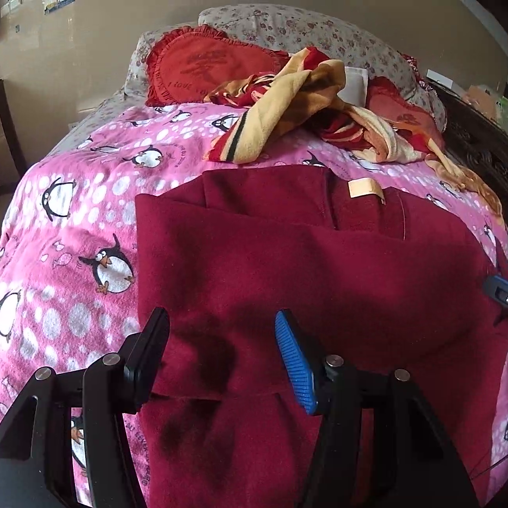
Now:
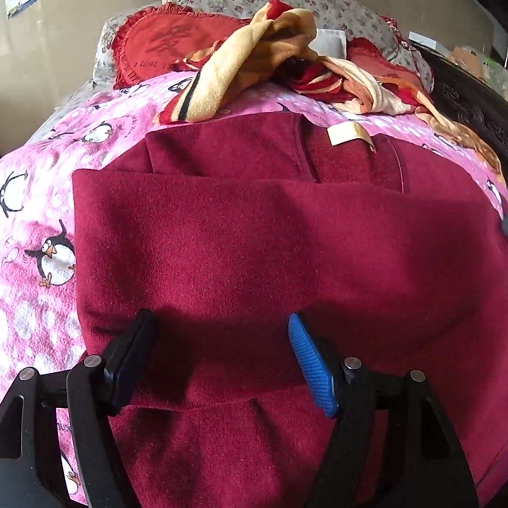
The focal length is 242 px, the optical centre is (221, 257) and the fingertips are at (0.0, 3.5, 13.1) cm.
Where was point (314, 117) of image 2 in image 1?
[337, 168]
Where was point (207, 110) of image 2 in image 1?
[251, 155]
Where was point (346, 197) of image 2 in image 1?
[358, 242]
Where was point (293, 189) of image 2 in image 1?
[318, 233]
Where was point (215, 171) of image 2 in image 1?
[259, 212]
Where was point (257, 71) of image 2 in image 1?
[294, 120]
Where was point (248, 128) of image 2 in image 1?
[286, 178]
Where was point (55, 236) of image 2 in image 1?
[110, 249]
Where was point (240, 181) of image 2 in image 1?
[278, 222]
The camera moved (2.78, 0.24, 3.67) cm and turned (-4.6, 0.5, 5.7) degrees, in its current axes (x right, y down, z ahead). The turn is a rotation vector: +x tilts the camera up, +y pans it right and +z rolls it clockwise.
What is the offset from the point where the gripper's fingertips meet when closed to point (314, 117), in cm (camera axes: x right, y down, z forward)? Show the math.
Match in image 1: (337, 168)
Lens distortion: too large to triangulate
Depth by eye ≈ 19.4 cm
Right of the camera ≈ 9.0 cm
Down from the camera ≈ -13.4 cm
Offset = (right, down, depth) - fingertips = (9.0, -13.4, 19.4) - (0.0, 3.5, 13.1) = (9.0, -16.9, 6.3) cm
Would closing now pinch that exact spot? no
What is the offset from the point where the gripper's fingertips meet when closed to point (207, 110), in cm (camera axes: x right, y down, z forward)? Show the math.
Match in image 1: (251, 155)
Lens distortion: too large to triangulate
Depth by eye ≈ 17.6 cm
Right of the camera ≈ -1.2 cm
Down from the camera ≈ -12.2 cm
Offset = (right, down, depth) - fingertips = (-1.2, -12.2, 17.6) - (0.0, 3.5, 13.1) = (-1.2, -15.7, 4.5) cm
Would closing now pinch that exact spot? no
